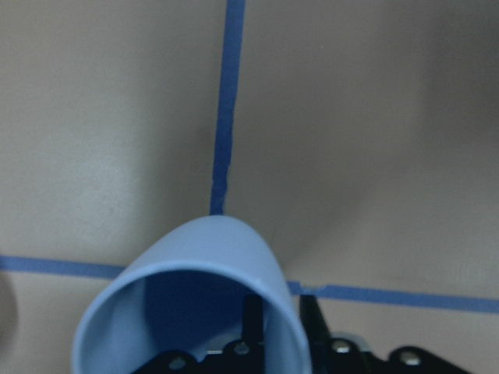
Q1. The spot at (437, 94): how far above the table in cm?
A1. 0.0 cm

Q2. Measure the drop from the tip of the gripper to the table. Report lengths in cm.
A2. 9.1 cm

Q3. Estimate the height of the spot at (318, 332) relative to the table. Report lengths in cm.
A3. 11.2 cm

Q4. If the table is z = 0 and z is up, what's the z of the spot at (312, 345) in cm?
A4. 11.7 cm

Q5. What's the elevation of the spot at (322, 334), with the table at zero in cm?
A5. 11.4 cm

